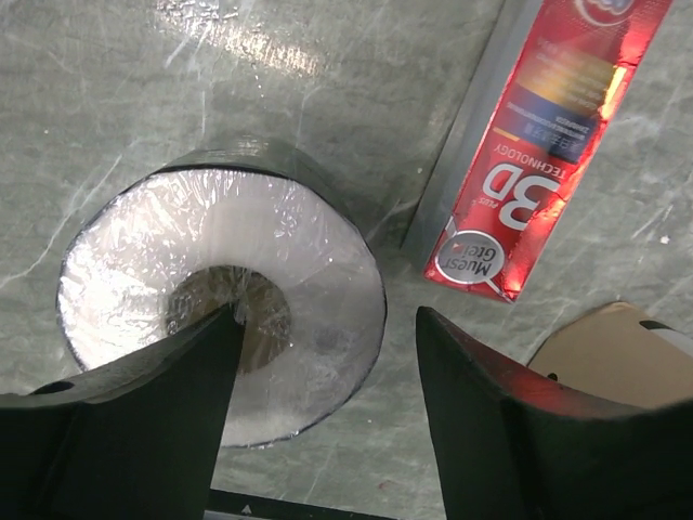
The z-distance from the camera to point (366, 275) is 13cm.
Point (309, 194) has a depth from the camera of 12cm.
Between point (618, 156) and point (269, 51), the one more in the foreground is point (269, 51).
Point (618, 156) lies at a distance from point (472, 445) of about 22cm.
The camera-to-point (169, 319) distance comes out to 13cm.
